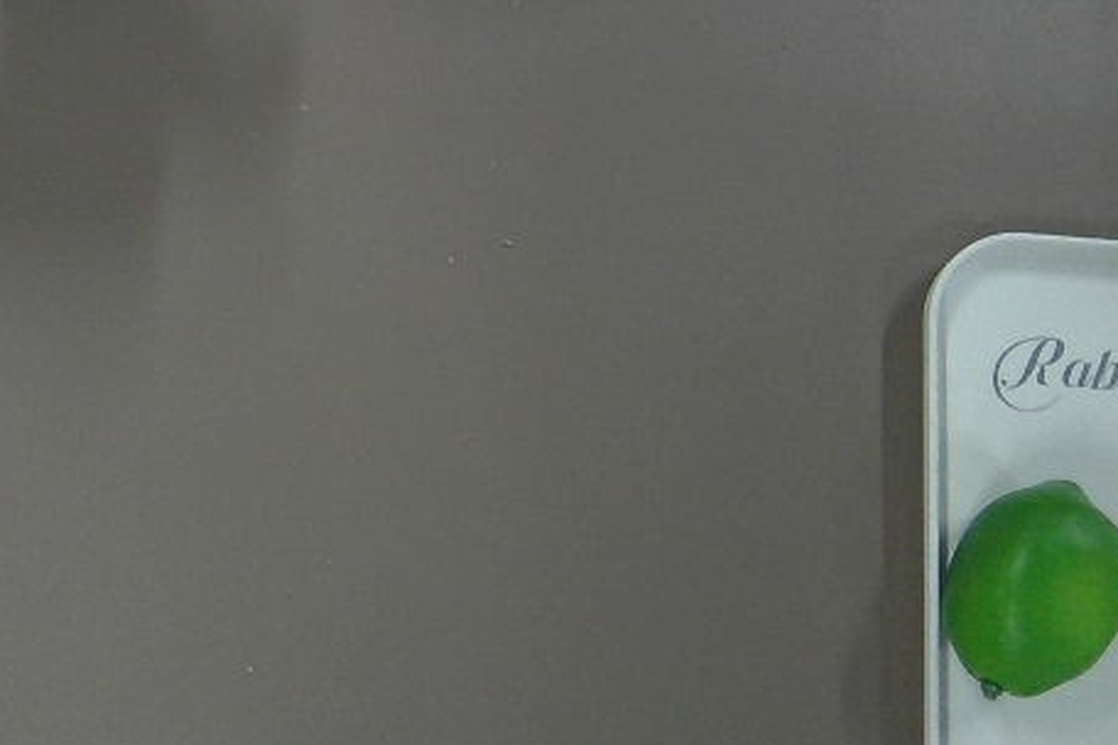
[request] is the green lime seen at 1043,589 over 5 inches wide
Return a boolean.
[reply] false
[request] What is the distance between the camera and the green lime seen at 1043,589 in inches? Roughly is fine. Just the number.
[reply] 14
